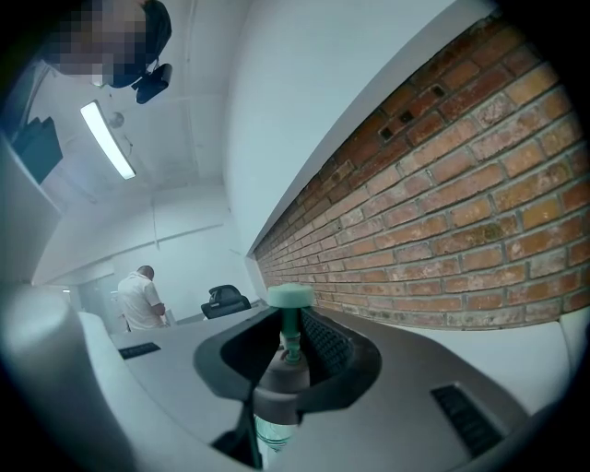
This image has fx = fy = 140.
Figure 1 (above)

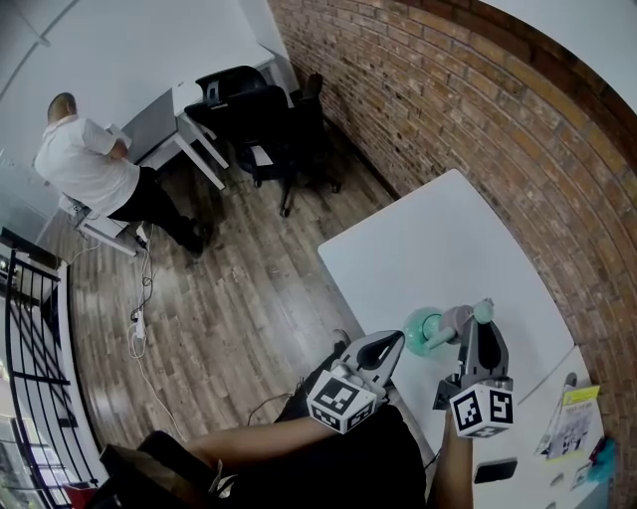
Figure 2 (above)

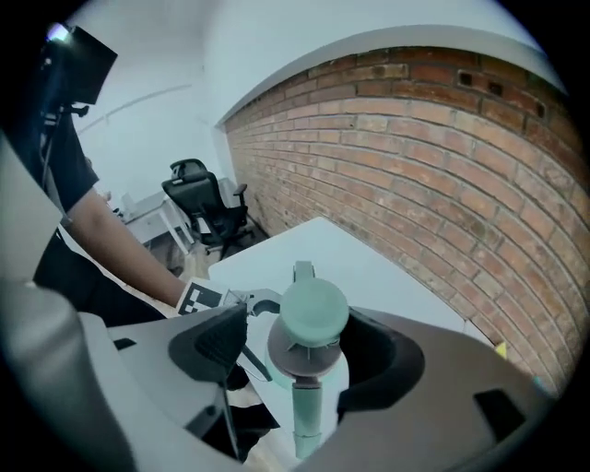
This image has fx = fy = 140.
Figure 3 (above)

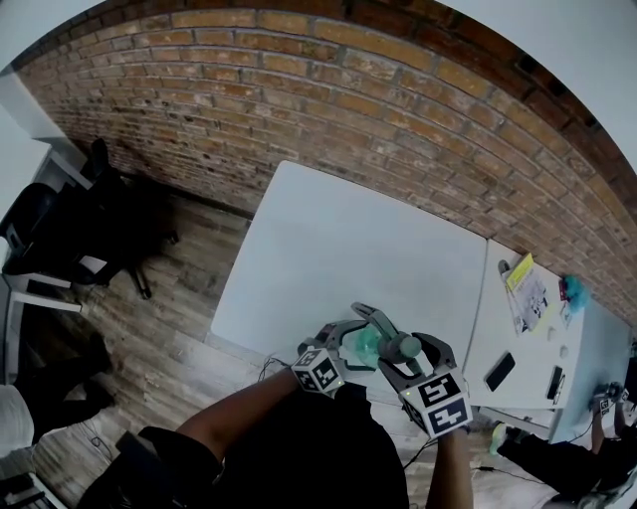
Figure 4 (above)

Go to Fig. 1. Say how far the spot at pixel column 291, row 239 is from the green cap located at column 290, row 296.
About 90.2 cm.
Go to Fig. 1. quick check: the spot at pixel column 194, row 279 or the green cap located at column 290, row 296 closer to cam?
The green cap located at column 290, row 296.
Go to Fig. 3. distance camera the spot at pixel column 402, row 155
About 30.8 cm.
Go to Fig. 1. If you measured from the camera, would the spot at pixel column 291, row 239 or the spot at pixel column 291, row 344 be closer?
The spot at pixel column 291, row 344.
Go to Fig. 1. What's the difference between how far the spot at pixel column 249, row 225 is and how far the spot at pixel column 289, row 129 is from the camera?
About 96.3 cm.
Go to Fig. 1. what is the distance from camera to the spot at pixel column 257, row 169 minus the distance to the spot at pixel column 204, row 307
About -23.2 cm.
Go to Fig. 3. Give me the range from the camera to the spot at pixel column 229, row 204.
About 191.1 cm.
